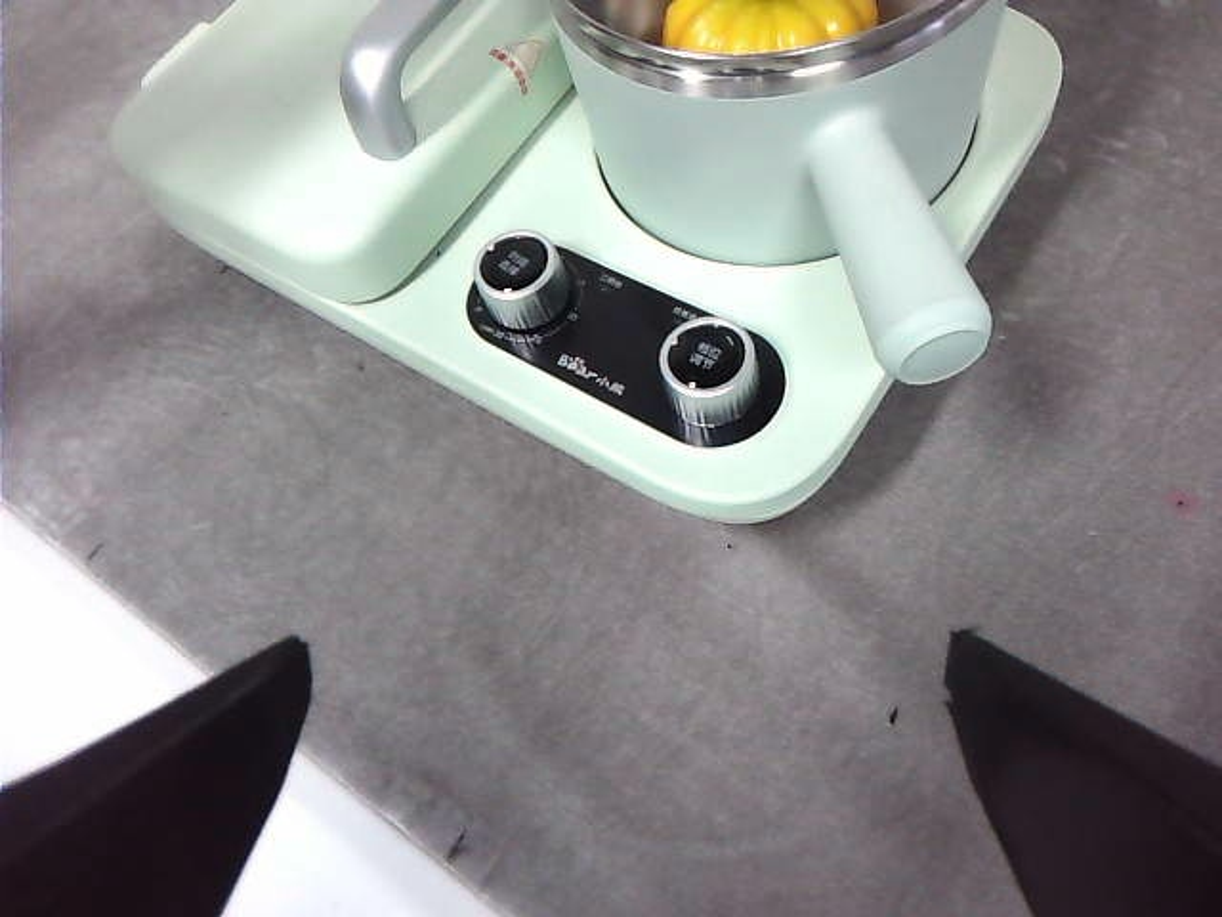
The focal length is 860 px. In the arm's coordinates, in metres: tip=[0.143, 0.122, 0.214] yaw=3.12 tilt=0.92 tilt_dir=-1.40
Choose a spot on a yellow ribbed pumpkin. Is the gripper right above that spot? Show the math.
Yellow ribbed pumpkin: at (718, 33)
Going straight down, the gripper lands at: (763, 832)
Offset right in the picture ≈ 0.012 m (as if seen from straight overhead; perspective puts the point's pixel left of the landing spot)
Offset up in the picture ≈ 0.256 m
Picture right, in the arm's axes = (cos(yaw), sin(yaw)) = (cos(3.12), sin(3.12)) = (-1.000, 0.022)
Picture up, in the arm's axes = (-sin(yaw), cos(yaw)) = (-0.022, -1.000)
Move = offset right × picture right + offset up × picture up = 0.012 × (-1.000, 0.022) + 0.256 × (-0.022, -1.000) = (-0.018, -0.256) m
New position = tip + move = (0.143, 0.122) + (-0.018, -0.256) = (0.125, -0.134) m
Length of the move = √((-0.018)² + (-0.256)²) = 0.257 m
Lined up (within 0.02 m)? 0.257 ≥ 0.02, so no
